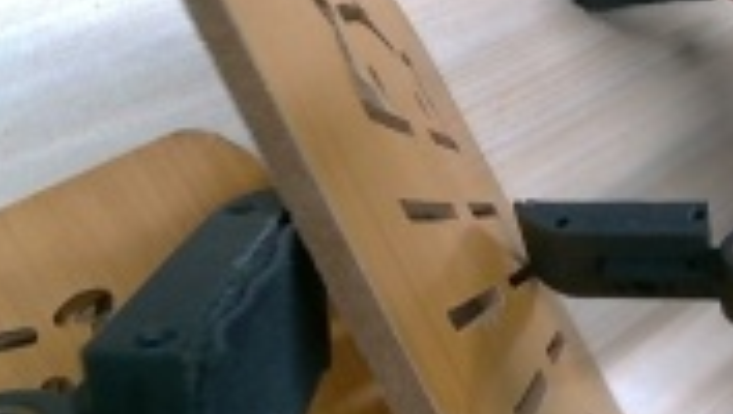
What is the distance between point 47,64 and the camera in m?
0.199

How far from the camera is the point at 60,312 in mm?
172

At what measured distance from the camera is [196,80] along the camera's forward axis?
208mm

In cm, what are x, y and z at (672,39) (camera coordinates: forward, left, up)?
(26.3, -9.4, 5.1)

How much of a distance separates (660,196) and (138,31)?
0.140 m

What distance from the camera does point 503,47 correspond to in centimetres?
24.0

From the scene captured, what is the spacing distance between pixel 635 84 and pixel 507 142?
50 mm

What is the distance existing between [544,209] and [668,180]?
0.273 feet

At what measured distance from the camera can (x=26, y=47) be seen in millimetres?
199

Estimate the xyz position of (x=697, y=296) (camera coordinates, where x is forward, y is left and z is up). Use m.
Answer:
(0.173, -0.067, -0.018)

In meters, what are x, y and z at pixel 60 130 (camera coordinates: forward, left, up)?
(0.195, 0.061, 0.016)

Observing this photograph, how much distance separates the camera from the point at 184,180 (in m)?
0.183

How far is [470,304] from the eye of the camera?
12.5cm

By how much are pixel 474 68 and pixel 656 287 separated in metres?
0.085

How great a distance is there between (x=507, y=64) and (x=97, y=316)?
12.2cm

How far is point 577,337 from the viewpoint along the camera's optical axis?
0.202 metres

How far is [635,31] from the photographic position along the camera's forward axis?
259 millimetres
